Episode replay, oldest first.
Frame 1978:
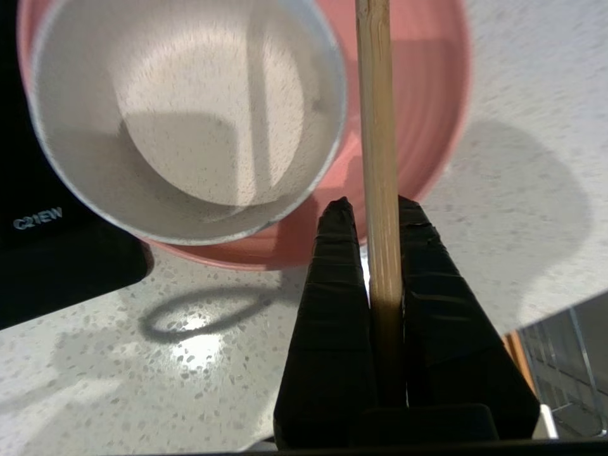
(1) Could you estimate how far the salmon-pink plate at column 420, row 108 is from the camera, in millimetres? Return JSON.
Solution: {"answer_mm": 219}
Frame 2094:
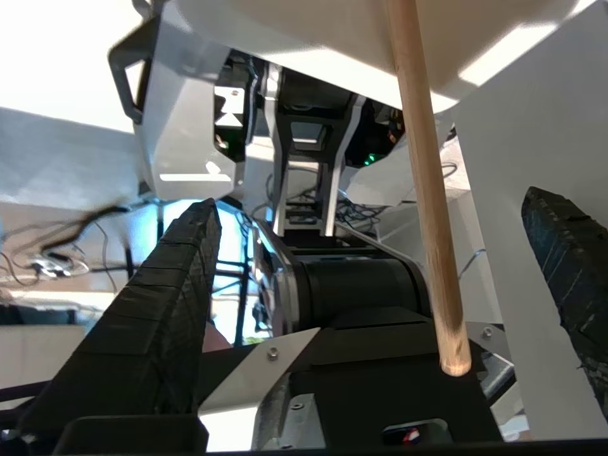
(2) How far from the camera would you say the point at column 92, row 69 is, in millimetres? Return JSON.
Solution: {"answer_mm": 904}
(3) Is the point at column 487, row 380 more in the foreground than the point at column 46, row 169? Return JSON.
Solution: {"answer": true}
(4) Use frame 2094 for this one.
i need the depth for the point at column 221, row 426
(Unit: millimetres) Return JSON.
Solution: {"answer_mm": 339}
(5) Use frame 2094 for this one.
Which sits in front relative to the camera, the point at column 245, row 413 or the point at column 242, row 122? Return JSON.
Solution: {"answer": "point at column 245, row 413"}
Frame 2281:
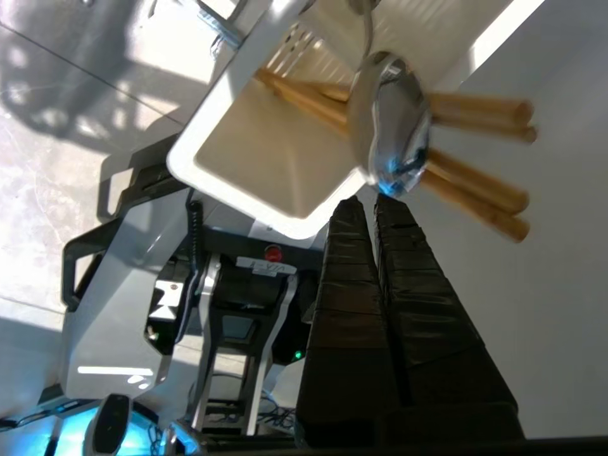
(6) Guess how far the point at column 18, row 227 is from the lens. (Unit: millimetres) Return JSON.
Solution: {"answer_mm": 896}
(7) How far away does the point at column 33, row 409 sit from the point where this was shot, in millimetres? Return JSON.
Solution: {"answer_mm": 1270}
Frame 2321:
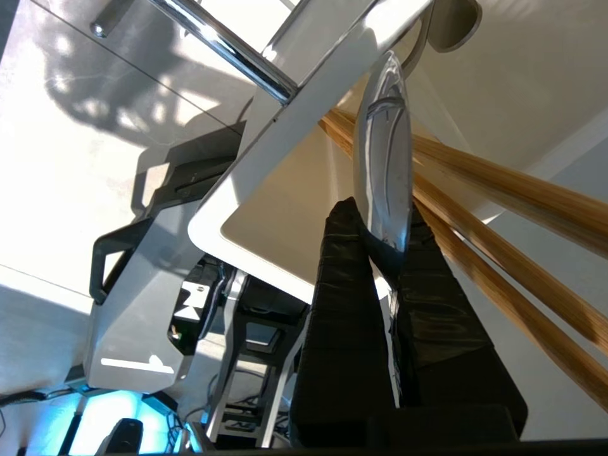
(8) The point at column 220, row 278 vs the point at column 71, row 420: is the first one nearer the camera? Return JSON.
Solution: {"answer": true}
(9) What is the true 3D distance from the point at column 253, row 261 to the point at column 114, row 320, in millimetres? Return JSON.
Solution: {"answer_mm": 647}
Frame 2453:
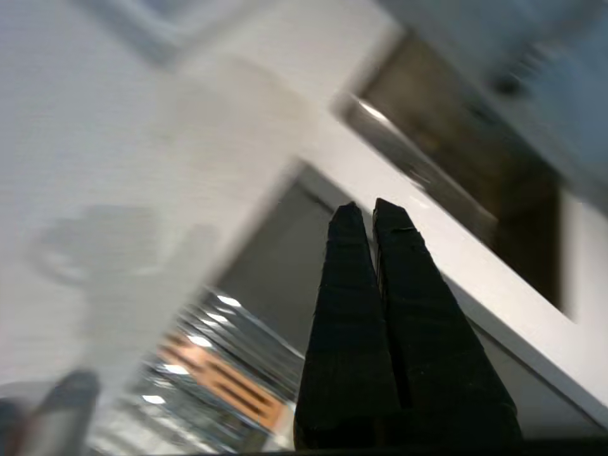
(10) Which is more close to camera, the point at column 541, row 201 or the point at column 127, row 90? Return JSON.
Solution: {"answer": "point at column 127, row 90"}
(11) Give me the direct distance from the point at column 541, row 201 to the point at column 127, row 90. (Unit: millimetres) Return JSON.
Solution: {"answer_mm": 860}
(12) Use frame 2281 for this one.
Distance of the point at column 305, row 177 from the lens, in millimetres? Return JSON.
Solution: {"answer_mm": 216}
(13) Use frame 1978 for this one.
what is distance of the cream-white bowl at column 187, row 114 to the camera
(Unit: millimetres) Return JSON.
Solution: {"answer_mm": 219}
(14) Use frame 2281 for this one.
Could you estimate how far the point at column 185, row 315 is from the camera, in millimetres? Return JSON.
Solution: {"answer_mm": 803}
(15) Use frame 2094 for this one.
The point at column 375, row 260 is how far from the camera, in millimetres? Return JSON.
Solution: {"answer_mm": 503}
